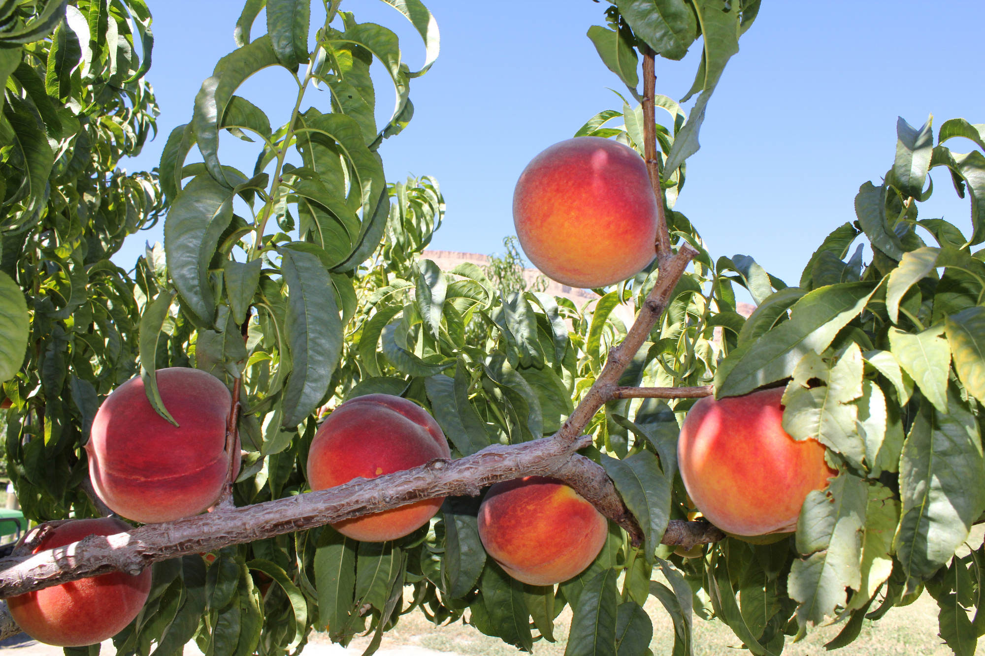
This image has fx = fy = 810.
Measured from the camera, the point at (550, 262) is 44.5 centimeters away.
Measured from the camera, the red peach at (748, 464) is 41.1 centimeters away.
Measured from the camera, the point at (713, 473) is 42.2 centimeters away.
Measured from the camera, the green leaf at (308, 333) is 39.6 centimeters away.
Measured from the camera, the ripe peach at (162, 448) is 44.1 centimeters away.
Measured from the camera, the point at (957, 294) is 40.0 centimeters away.
